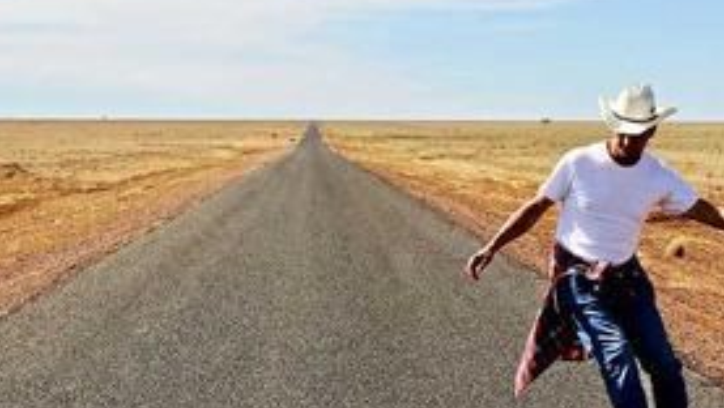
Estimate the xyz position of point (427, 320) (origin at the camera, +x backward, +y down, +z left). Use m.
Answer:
(-12.53, 1.13, -0.64)

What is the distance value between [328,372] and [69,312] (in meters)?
4.36

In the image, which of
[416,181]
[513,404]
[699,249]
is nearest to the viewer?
[513,404]

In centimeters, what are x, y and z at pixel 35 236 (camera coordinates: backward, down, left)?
(-2477, 63, 617)

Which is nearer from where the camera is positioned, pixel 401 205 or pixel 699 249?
pixel 699 249

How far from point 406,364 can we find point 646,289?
385 cm

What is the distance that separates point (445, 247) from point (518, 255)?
116cm

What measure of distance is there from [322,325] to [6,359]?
2982 millimetres

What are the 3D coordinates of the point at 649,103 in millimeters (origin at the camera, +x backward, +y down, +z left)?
(-6244, -490, -1401)

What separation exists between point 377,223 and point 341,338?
1348 cm

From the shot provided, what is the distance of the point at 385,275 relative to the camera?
53.3ft

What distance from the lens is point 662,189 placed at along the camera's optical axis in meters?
6.38

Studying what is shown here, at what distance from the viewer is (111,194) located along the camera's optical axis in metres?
40.8

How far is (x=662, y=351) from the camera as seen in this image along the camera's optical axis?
643 centimetres

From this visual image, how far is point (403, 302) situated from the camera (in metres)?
13.8

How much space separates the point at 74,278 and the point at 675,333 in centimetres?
780

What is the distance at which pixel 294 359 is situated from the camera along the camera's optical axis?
10.4 m

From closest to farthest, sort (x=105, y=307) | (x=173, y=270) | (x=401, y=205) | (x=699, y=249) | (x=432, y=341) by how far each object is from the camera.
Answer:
(x=432, y=341) < (x=105, y=307) < (x=173, y=270) < (x=699, y=249) < (x=401, y=205)

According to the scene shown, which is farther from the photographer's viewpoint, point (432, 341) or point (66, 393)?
point (432, 341)

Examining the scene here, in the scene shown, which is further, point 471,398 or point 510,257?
point 510,257

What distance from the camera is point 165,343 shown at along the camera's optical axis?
36.8ft

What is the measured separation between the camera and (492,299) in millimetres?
14210

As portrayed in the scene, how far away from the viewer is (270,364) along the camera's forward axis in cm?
1020
